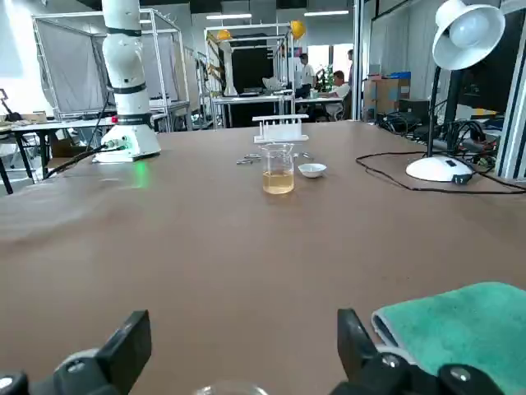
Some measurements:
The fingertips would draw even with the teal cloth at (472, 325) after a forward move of 11.6 centimeters.
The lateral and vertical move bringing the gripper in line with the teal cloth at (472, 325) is 19.2 centimeters right and 7.1 centimeters down.
